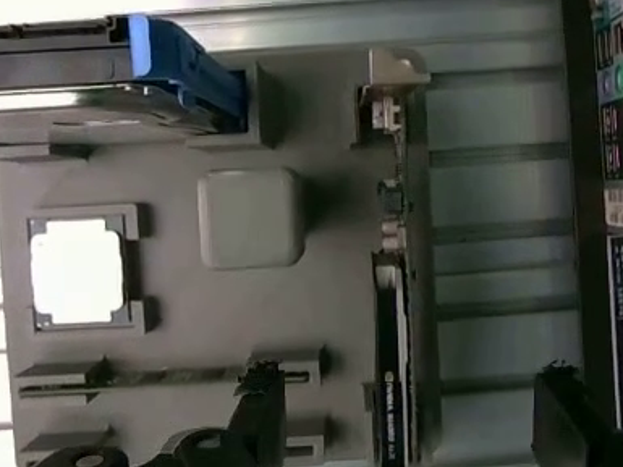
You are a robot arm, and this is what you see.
Q1. How far off is the gpu at 395,288 from whoever took this picture? I need it in inches. A rough figure will do.
A1. 10

Q2. Of the spot at pixel 280,144 and the spot at pixel 384,356, which has the smaller depth?
A2. spot at pixel 384,356

Q3. In terms of depth, which comes first from the camera: the spot at pixel 232,130 or the spot at pixel 2,39?
A3. spot at pixel 2,39

Q4. Which one's nearer, the spot at pixel 33,344 or the spot at pixel 575,454?
A4. spot at pixel 575,454

